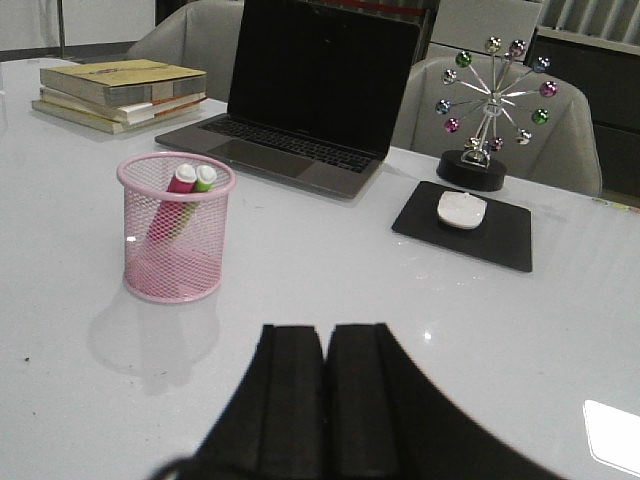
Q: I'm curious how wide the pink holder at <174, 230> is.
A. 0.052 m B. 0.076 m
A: B
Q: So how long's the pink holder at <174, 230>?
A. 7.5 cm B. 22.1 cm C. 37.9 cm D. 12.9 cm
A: D
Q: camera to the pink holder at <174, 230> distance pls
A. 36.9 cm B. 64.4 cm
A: A
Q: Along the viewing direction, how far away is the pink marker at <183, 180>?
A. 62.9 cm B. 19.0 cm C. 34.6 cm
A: C
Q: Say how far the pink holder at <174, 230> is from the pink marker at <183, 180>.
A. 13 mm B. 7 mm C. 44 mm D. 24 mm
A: C
